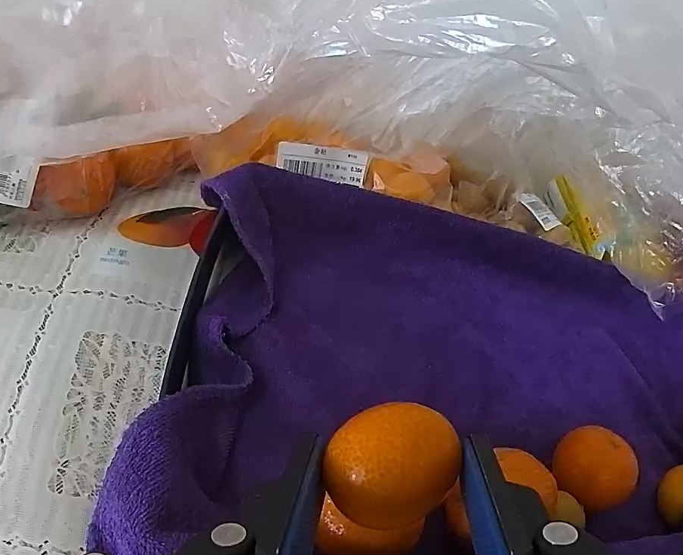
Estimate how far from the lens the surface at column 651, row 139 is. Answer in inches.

8.3

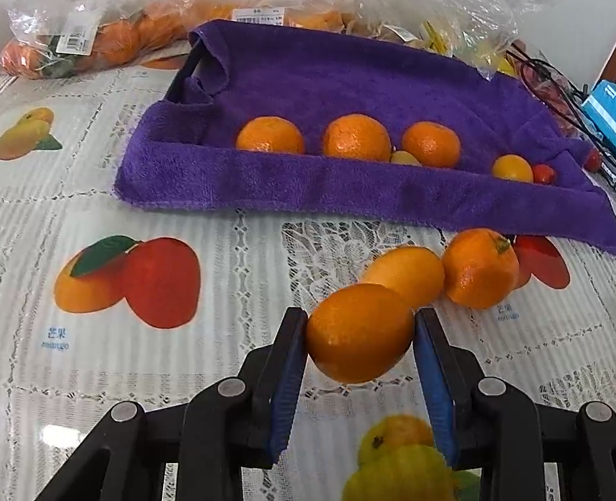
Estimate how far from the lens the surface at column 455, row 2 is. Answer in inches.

10.2

